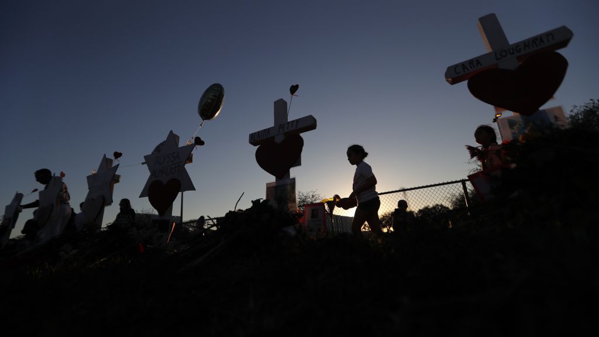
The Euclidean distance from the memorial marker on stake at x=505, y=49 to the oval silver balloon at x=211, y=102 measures 285 cm.
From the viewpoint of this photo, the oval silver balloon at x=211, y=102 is 380 cm away.
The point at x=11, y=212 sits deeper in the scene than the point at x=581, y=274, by 269 cm.
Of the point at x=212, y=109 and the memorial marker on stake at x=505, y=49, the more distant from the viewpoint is the point at x=212, y=109.
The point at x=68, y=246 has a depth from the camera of 200 cm.
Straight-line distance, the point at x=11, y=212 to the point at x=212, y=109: 217 cm.
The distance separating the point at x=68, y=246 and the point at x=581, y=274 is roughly 231 cm.
